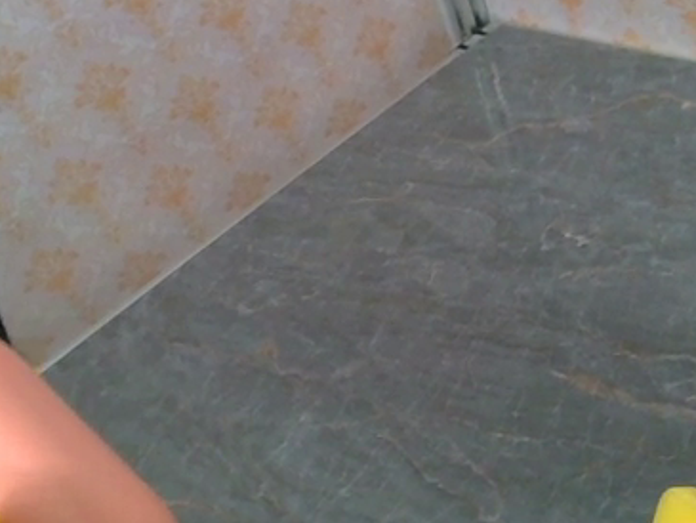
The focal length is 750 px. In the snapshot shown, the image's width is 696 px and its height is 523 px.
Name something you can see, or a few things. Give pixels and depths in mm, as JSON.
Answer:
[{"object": "lid", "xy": [20, 499], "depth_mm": 99}]

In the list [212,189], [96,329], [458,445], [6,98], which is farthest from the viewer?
[212,189]

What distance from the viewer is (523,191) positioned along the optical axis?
0.602 meters

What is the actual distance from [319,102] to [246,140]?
3.76 inches

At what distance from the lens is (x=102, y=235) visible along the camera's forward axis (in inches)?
29.23

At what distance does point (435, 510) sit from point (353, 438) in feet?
0.258

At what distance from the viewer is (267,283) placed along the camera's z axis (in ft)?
2.101

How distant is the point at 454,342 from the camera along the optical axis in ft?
1.692

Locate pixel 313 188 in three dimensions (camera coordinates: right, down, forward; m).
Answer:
(-0.034, -0.071, 0.721)

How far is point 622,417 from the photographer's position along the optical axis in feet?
1.416

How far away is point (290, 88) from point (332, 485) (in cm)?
46.7

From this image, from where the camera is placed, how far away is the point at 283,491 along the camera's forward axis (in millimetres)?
479

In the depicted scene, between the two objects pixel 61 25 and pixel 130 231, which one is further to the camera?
pixel 130 231

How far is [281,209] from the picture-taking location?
0.715 metres

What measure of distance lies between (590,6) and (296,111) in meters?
0.318

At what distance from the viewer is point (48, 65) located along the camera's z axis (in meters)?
0.653

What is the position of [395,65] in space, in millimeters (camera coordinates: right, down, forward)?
(55, -228, 864)

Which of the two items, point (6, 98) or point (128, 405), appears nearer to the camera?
point (128, 405)
